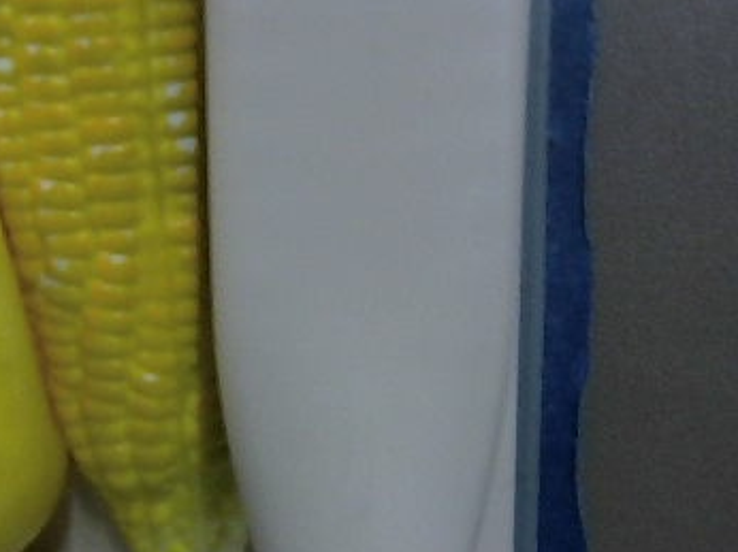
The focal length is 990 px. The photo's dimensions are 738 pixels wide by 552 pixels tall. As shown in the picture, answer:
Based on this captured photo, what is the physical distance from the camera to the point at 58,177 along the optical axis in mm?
134

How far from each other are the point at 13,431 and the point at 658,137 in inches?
4.72

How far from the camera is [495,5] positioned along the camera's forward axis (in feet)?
0.376

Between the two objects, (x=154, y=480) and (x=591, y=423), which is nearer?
(x=154, y=480)

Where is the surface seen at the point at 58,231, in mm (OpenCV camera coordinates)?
(-44, -6, 136)

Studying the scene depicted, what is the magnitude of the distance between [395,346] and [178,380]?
0.136 ft

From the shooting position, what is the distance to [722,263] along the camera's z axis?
180mm

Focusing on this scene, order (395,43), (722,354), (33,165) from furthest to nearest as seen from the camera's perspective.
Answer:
(722,354)
(33,165)
(395,43)

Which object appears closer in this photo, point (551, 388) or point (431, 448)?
point (431, 448)

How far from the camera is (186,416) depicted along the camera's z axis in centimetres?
14.6

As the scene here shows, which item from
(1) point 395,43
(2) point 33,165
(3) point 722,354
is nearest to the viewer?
(1) point 395,43

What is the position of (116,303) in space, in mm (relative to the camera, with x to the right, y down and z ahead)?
(-36, 4, 139)

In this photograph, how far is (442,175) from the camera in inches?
4.54

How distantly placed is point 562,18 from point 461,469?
0.313 feet

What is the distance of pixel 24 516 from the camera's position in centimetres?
14.9

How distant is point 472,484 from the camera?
122mm

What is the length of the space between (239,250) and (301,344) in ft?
0.043

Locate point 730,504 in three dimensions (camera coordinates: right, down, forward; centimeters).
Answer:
(6.3, 4.0, 18.2)

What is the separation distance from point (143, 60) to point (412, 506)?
0.066 metres

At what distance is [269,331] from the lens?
0.116 metres

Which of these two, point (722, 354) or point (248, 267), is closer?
point (248, 267)

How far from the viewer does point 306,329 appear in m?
0.115

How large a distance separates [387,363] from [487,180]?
0.024m
